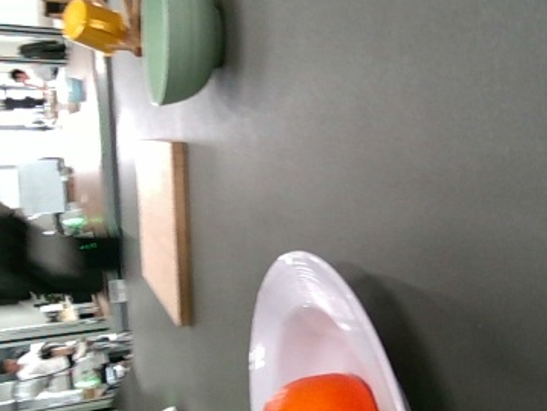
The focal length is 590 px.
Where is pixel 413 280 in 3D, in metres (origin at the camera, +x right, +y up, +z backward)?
(0.067, -0.036, -0.278)

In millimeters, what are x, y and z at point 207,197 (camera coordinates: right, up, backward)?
(-70, 7, -659)

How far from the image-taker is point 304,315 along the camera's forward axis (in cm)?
34.6

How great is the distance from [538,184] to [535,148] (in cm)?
1.2

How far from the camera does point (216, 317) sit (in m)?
0.653

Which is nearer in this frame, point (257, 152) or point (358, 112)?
point (358, 112)

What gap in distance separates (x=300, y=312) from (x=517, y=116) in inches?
7.24

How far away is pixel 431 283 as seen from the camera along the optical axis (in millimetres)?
262

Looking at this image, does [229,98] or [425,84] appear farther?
[229,98]

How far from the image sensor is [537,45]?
0.648ft

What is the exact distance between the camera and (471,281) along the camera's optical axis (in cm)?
23.5

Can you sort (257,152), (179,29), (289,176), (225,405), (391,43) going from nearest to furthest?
(391,43) → (289,176) → (257,152) → (179,29) → (225,405)

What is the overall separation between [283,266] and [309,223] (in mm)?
59

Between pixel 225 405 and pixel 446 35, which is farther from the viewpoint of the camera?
pixel 225 405

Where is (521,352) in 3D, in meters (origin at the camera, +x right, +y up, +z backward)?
(0.092, -0.055, -0.208)

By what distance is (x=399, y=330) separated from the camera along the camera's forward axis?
0.292 meters

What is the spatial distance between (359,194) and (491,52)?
4.84 inches

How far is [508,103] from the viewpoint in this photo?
212mm

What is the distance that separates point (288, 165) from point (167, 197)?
15.95 inches

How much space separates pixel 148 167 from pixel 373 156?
683 millimetres

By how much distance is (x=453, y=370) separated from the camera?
0.249m

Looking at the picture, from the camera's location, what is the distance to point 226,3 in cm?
54.8

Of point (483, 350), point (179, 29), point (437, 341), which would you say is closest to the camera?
point (483, 350)
